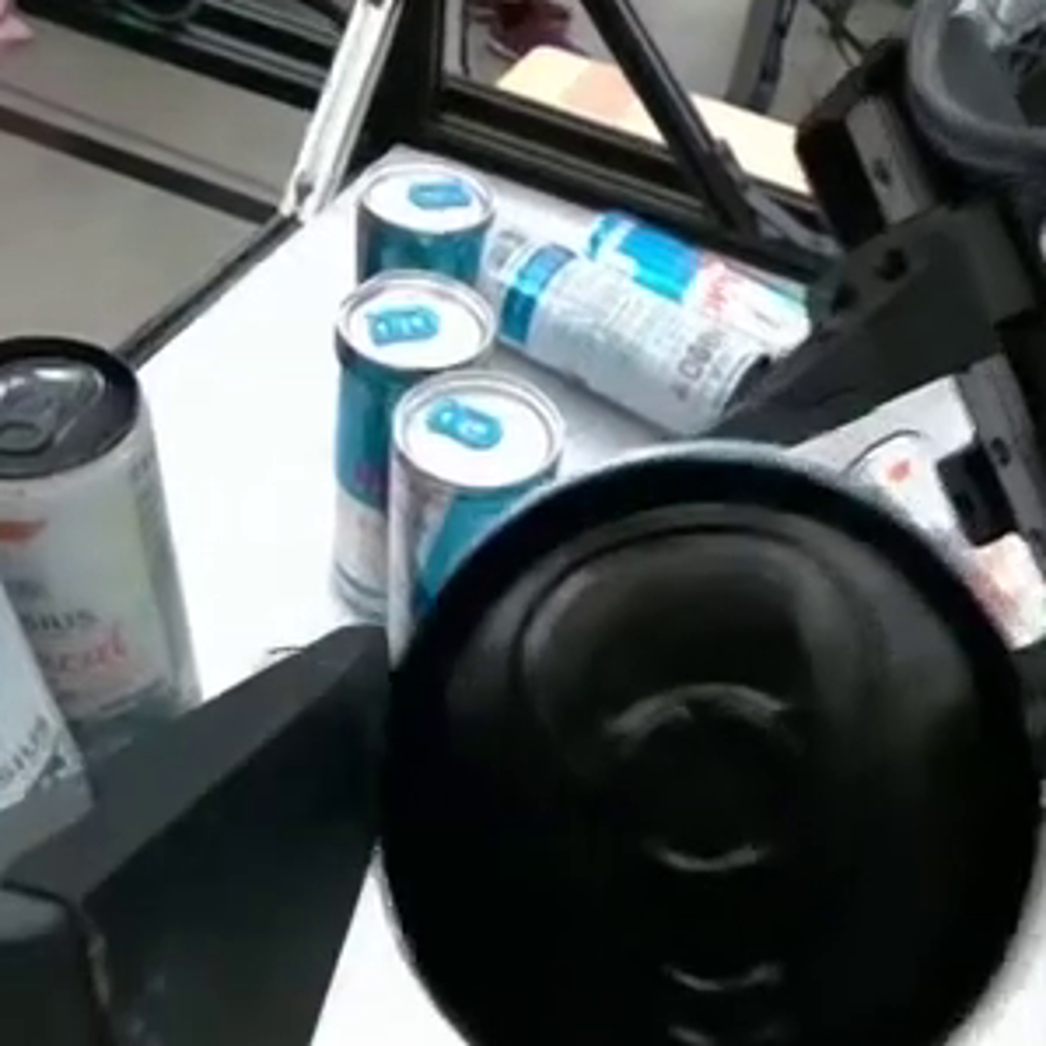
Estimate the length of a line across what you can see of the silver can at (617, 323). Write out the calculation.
Actual size ≈ 5.4 cm
Edge pixels: (586, 386), (636, 286)
Size in the image = √((636 − 586)² + (386 − 286)²) = 112 px
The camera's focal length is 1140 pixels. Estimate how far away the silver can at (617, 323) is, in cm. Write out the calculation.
Depth = focal length × actual size ÷ size in the image = 1140 × 5.4 ÷ 112 = 55.0 cm
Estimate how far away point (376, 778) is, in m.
0.101
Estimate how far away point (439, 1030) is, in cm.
35.5
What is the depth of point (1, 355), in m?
0.307
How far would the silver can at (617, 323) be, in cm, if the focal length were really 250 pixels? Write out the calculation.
Depth = focal length × actual size ÷ size in the image = 250 × 5.4 ÷ 112 = 12.1 cm
